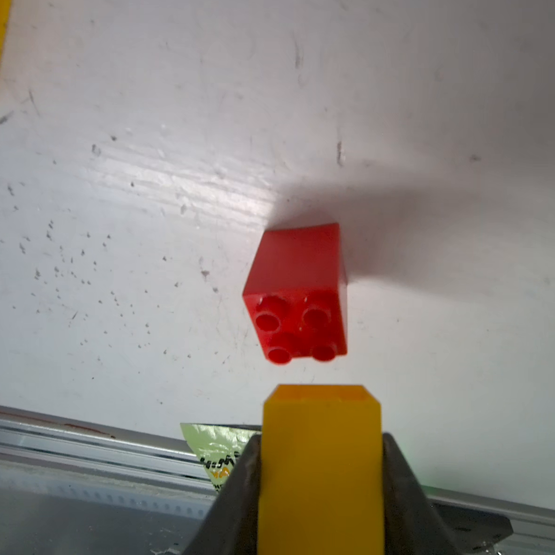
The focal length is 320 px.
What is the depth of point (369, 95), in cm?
10.2
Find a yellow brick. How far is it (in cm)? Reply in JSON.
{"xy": [321, 432], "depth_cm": 8.1}
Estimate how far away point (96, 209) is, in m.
0.132
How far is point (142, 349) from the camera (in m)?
0.182
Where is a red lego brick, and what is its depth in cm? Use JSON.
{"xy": [293, 294], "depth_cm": 10.2}
